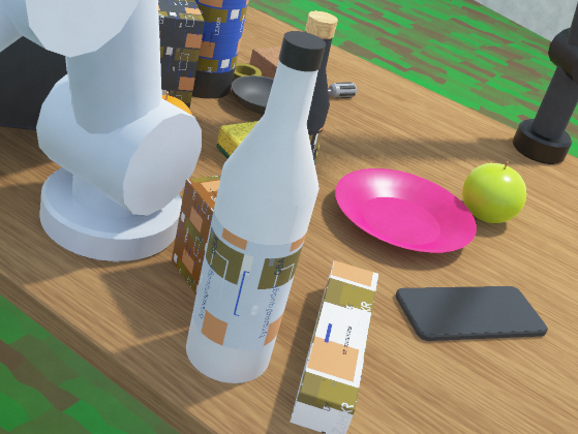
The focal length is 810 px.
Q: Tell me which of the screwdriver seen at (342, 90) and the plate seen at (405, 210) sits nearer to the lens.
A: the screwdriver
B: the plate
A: B: the plate
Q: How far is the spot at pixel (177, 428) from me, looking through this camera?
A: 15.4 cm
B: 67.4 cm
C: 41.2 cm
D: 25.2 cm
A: B: 67.4 cm
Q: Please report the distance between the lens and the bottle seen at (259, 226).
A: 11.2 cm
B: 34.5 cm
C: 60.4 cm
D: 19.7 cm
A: C: 60.4 cm
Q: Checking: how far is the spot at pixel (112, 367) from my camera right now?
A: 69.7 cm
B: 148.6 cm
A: A: 69.7 cm
